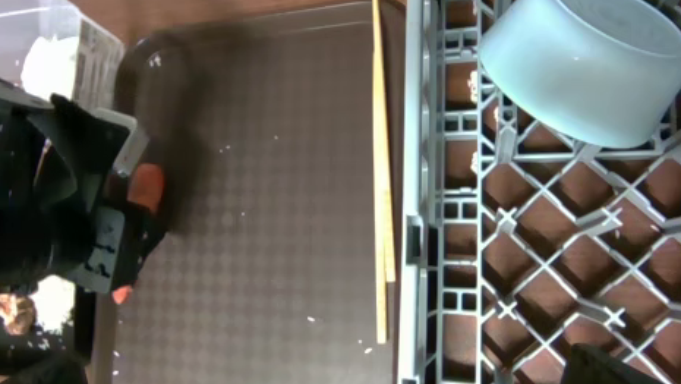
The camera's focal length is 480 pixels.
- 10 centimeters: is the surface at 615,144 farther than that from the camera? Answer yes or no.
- yes
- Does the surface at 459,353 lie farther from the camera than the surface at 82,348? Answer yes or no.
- no
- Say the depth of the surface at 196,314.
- 42.4 centimeters
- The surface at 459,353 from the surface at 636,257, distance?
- 13.7 centimeters
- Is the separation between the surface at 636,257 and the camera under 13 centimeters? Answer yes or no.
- no
